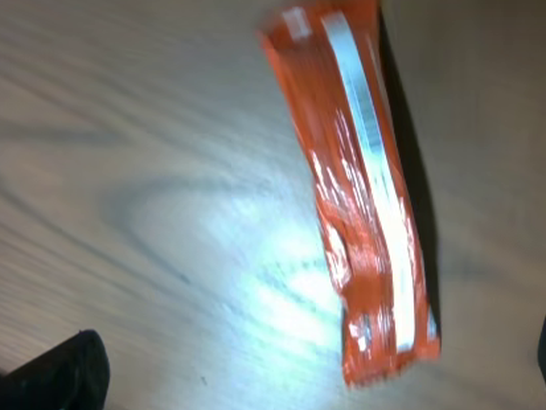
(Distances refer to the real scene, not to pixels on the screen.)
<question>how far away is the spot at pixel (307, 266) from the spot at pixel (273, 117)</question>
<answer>3.0 inches</answer>
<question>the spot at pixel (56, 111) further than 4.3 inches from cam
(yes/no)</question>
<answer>yes</answer>
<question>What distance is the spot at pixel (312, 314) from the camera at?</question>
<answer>9.0 inches</answer>
